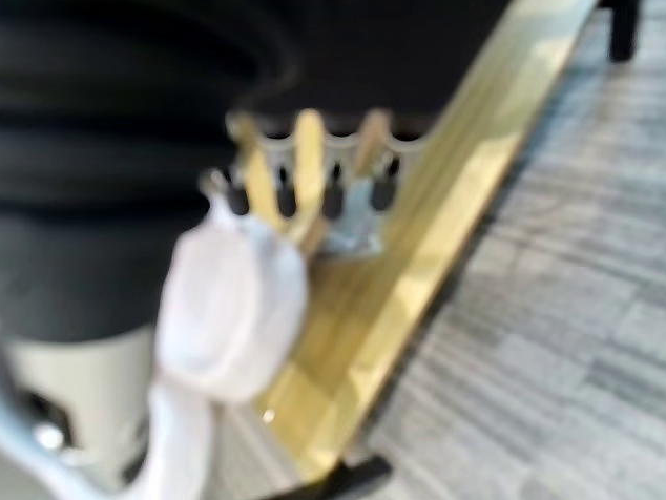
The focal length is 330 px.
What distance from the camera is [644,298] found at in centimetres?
33.3

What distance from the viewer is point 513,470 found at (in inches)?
12.97

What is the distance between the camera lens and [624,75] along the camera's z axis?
1.422 feet

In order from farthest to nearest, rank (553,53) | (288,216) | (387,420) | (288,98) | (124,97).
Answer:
1. (387,420)
2. (553,53)
3. (288,216)
4. (288,98)
5. (124,97)

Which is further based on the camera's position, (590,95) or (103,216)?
(590,95)

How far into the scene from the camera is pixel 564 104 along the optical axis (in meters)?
0.461

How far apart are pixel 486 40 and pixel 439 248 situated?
0.286 meters

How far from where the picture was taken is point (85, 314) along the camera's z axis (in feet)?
0.246

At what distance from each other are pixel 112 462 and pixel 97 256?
0.334 feet

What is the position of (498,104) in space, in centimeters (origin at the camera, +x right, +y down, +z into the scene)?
(17.5, -15.4, 37.0)

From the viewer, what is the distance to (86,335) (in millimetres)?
79

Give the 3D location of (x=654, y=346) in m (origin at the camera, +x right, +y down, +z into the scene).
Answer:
(0.298, 0.089, 0.313)

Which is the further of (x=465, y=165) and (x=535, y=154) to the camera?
(x=535, y=154)

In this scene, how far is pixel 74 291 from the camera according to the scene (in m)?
0.070

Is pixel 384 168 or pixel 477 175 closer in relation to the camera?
pixel 384 168

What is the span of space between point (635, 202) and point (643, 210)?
1.3 cm

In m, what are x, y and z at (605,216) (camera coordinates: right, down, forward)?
(0.300, -0.036, 0.382)

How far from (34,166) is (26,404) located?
0.301 ft

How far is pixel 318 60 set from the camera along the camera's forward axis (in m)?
0.071

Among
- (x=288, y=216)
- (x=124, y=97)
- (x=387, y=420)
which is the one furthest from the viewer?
(x=387, y=420)

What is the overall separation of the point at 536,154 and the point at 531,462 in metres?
0.365

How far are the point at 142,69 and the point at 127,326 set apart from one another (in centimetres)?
6.2

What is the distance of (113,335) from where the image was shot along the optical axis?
0.083 m
